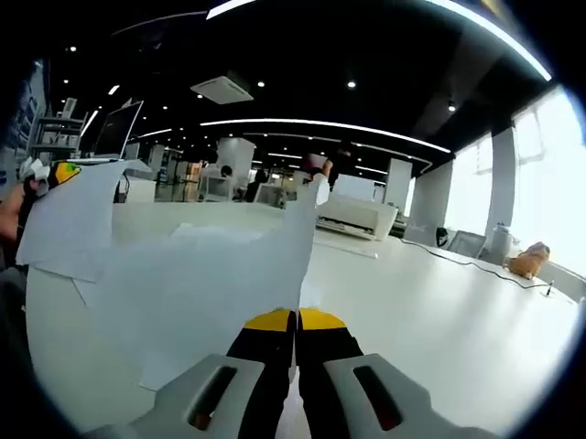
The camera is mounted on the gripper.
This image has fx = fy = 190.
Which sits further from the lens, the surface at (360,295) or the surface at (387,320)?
surface at (360,295)
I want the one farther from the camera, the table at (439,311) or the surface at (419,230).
surface at (419,230)
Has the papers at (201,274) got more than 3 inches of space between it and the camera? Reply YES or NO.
YES
